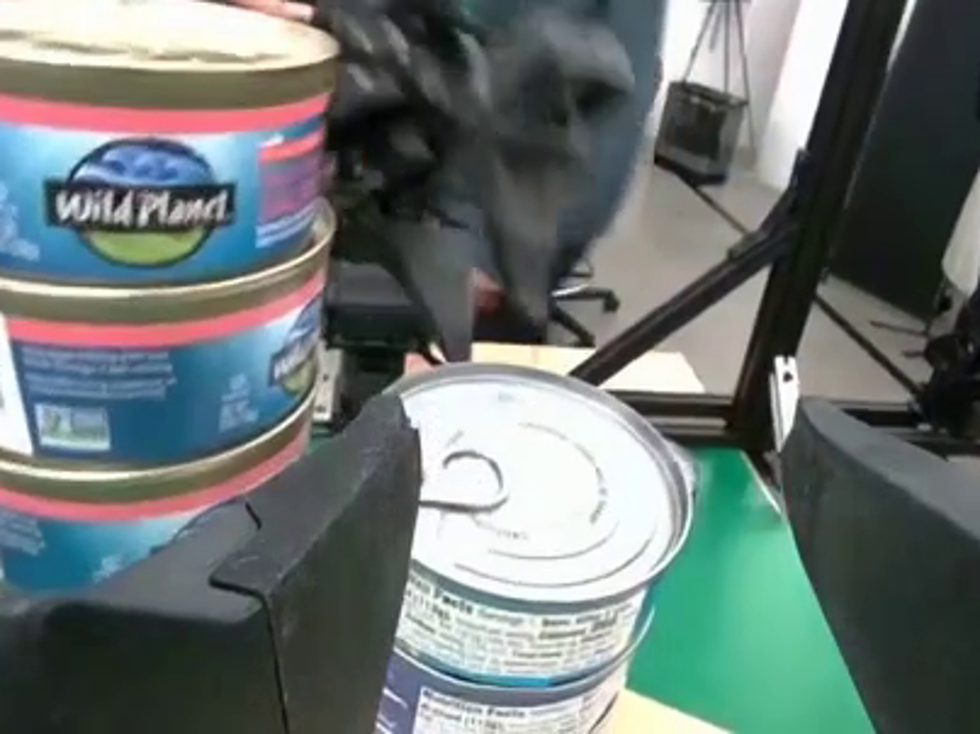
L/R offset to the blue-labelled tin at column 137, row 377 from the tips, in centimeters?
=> left by 8.6
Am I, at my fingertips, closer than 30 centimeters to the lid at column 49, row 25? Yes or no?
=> yes
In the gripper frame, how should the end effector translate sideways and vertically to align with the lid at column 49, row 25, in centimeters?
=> left by 10.2, then up by 5.5
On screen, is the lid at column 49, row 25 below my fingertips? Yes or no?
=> no
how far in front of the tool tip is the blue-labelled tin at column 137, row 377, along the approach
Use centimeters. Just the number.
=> 4.1
